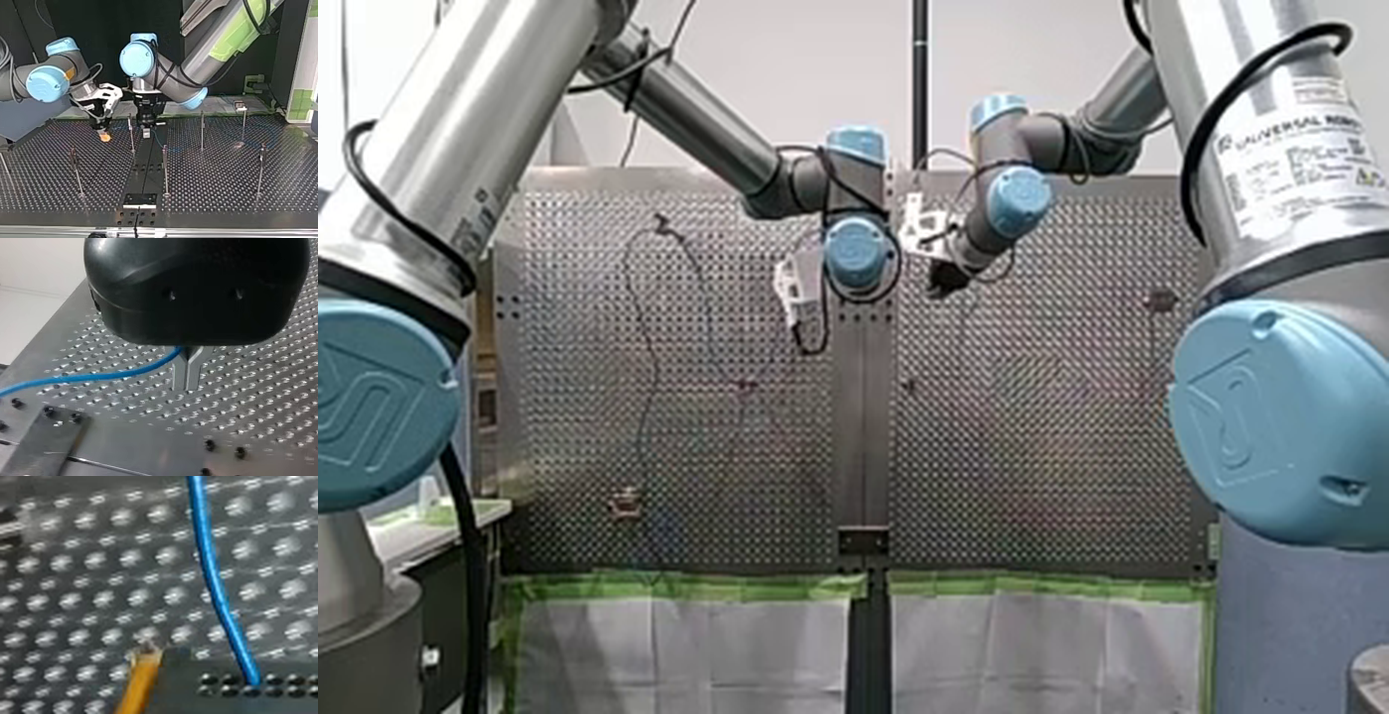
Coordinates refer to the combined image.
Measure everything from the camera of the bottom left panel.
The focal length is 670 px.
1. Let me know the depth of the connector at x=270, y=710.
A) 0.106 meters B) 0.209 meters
A
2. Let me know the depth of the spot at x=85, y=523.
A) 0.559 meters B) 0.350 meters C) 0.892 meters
B
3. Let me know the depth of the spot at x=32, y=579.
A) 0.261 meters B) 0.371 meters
B
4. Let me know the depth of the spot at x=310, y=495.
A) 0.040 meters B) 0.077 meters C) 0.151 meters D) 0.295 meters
D
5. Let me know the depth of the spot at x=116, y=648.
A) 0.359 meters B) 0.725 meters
A
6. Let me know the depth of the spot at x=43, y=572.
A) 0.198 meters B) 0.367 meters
B
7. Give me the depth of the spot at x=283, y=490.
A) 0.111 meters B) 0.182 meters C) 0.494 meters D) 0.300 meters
D
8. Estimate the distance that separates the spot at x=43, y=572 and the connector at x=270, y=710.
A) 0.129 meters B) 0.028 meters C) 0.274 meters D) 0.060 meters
C
